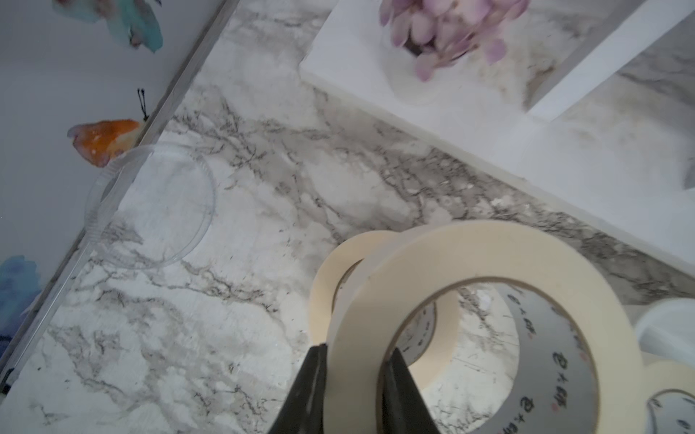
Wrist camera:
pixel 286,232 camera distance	9.4 inches
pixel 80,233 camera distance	10.9 inches
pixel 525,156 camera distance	9.5 inches
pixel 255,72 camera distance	10.8 inches
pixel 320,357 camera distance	3.1 inches
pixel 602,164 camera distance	9.5 inches
